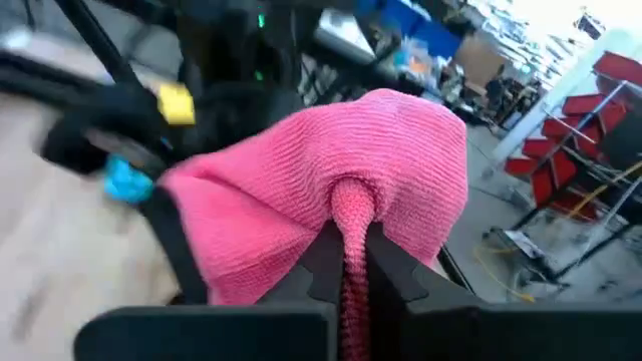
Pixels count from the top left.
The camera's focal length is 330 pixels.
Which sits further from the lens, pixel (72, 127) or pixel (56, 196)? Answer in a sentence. For pixel (56, 196) versus pixel (72, 127), the deeper object is pixel (56, 196).
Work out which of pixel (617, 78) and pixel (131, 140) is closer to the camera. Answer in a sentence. Of pixel (617, 78) and pixel (131, 140), the lower depth value goes to pixel (131, 140).
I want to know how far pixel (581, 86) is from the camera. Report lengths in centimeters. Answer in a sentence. The estimated depth of pixel (581, 86) from the camera is 294.2cm.
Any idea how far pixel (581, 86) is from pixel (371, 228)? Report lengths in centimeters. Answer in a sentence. The real-world distance between pixel (581, 86) and pixel (371, 228) is approximately 381.6cm.
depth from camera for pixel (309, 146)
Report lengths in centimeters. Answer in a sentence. The camera is separated from pixel (309, 146) by 9.5cm.
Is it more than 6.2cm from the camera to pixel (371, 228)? yep
